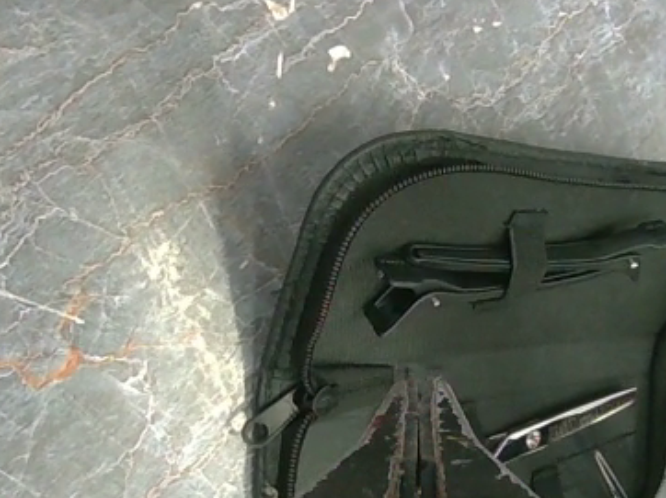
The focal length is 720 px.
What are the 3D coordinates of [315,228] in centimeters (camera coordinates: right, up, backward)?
(-0.5, 0.6, -22.6)

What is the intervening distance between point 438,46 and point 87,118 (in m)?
0.130

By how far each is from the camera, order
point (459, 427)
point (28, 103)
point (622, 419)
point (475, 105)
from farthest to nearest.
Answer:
point (622, 419) > point (475, 105) > point (28, 103) > point (459, 427)

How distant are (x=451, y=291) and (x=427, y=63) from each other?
90 mm

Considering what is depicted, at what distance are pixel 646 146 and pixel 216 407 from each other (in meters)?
0.238

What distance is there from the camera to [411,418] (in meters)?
0.118

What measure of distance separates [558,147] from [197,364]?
17.9 centimetres

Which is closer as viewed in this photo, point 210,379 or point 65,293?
point 65,293

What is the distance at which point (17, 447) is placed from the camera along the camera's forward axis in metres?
0.213

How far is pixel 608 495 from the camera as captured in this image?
32.0 cm

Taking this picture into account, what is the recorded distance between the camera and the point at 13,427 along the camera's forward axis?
0.212 metres

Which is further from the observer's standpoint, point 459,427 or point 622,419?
point 622,419

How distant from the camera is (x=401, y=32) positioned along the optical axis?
0.883 feet

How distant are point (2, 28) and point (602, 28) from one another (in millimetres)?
240

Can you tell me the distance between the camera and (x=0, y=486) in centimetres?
21.1

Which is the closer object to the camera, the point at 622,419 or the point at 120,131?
the point at 120,131

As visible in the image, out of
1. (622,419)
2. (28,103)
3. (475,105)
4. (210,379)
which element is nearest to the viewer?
(28,103)

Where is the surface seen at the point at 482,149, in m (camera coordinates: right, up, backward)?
(0.048, 0.032, -0.228)

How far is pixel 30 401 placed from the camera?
8.43 inches

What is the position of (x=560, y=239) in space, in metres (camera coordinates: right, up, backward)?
(0.086, 0.004, -0.266)

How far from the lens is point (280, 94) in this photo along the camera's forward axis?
24.8cm

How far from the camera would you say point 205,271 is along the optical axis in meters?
0.237

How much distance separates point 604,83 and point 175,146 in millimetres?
199
